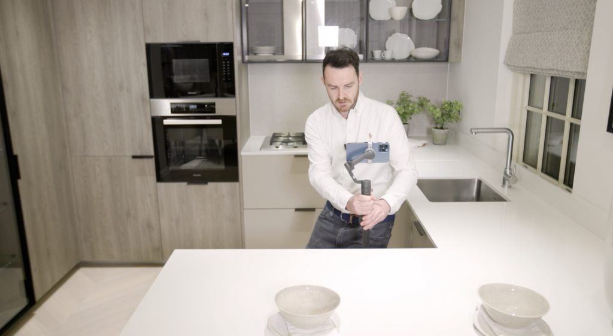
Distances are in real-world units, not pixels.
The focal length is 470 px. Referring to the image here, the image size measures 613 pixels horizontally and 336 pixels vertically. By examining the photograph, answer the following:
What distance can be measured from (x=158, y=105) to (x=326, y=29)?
1.31m

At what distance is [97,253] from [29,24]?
64.9 inches

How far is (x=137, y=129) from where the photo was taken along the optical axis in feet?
10.6

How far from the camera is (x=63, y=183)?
127 inches

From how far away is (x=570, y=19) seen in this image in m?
2.08

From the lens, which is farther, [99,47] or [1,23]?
[99,47]

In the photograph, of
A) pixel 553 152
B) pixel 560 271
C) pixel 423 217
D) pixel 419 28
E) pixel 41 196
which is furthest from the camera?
pixel 419 28

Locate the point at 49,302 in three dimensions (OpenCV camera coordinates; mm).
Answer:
(-1663, 869, 3031)

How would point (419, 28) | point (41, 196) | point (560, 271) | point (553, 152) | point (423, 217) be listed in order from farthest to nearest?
point (419, 28), point (41, 196), point (553, 152), point (423, 217), point (560, 271)

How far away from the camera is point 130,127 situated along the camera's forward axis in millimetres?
3236

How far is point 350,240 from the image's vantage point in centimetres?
225

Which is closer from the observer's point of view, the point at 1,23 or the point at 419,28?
the point at 1,23

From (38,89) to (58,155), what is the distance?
0.47 metres

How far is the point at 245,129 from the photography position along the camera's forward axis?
3.51m

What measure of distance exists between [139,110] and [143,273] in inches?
46.9

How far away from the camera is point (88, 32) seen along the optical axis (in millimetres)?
3096

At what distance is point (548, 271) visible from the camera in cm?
153

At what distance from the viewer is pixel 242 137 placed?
11.1 feet

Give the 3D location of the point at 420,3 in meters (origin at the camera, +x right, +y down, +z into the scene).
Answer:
(0.82, -1.19, 3.39)

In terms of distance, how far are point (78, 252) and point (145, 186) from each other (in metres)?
0.73

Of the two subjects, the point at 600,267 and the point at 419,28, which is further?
the point at 419,28

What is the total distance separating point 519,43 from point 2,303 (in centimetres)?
320

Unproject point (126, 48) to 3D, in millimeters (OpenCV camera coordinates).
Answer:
(-1196, -791, 3105)
